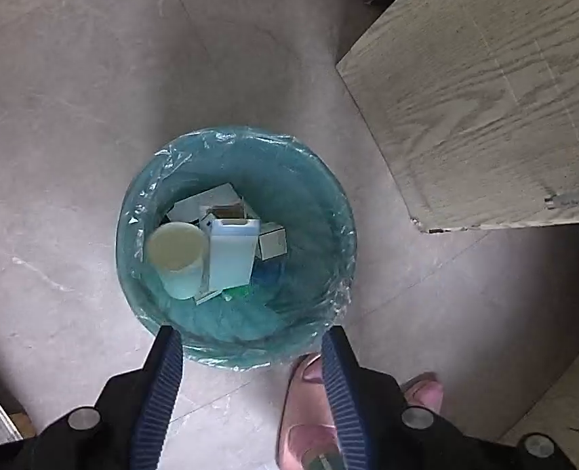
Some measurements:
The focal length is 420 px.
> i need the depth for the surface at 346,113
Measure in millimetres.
From where the picture was taken, the surface at 346,113 is about 710 mm away.
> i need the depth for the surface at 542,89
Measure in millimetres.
From where the picture was taken, the surface at 542,89 is about 346 mm away.
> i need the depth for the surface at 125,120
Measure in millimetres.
From where the picture was taken, the surface at 125,120 is about 609 mm away.
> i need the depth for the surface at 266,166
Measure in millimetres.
From where the picture was taken, the surface at 266,166 is about 468 mm away.
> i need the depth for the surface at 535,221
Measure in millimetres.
From where the picture was taken, the surface at 535,221 is about 441 mm away.
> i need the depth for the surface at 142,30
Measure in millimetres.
From where the picture was taken, the surface at 142,30 is about 619 mm away.
